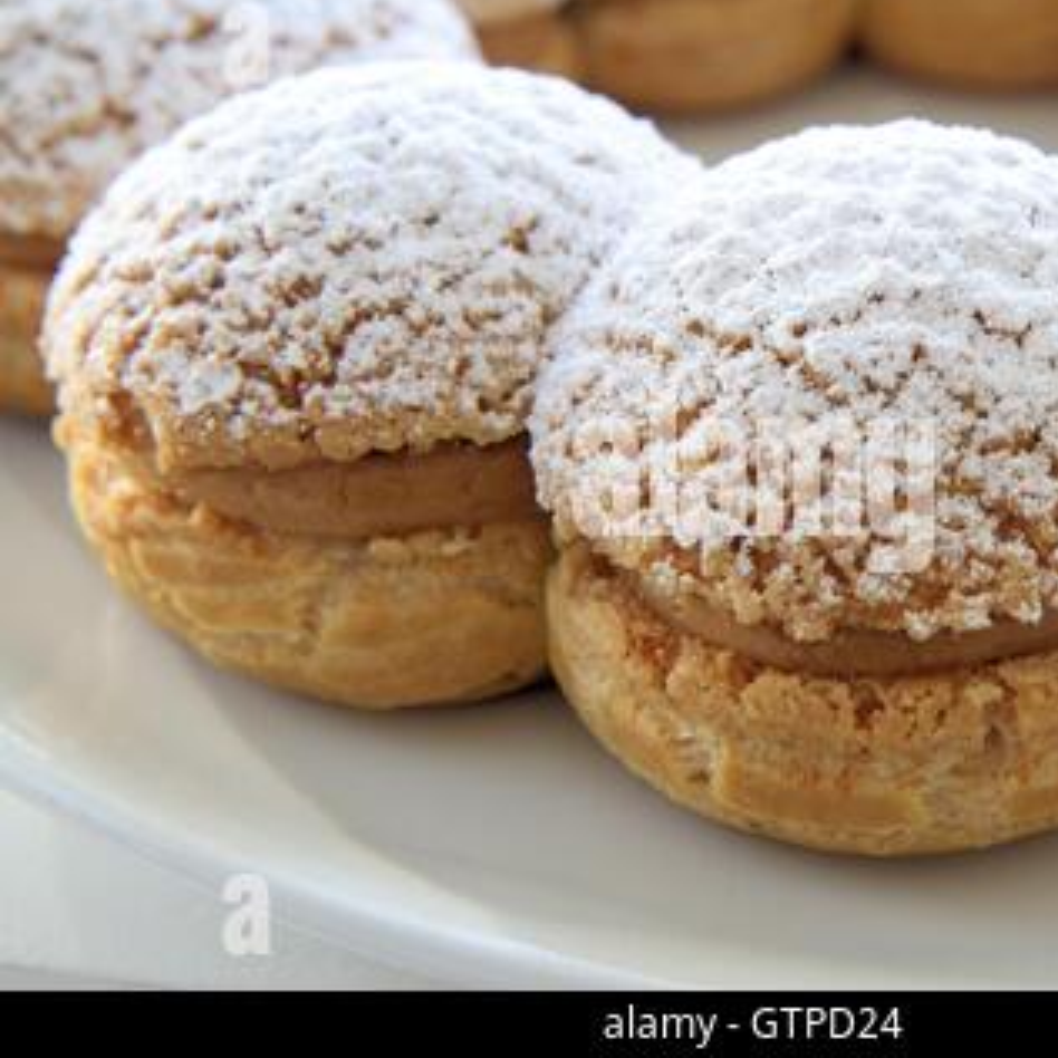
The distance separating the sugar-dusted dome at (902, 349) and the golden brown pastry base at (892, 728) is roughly 0.028 metres.
